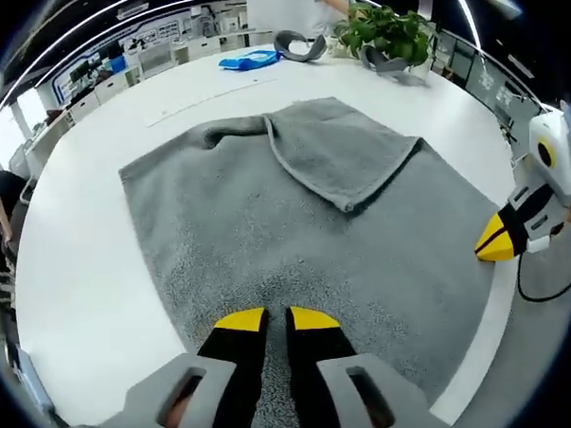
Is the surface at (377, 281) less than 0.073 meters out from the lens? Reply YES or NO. NO
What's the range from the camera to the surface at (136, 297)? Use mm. Approx. 120 millimeters
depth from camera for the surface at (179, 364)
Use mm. Approx. 48 millimeters
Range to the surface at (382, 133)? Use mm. Approx. 234 millimeters
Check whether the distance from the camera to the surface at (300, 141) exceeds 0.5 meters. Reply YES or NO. NO
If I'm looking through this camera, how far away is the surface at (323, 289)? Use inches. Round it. Approx. 5 inches
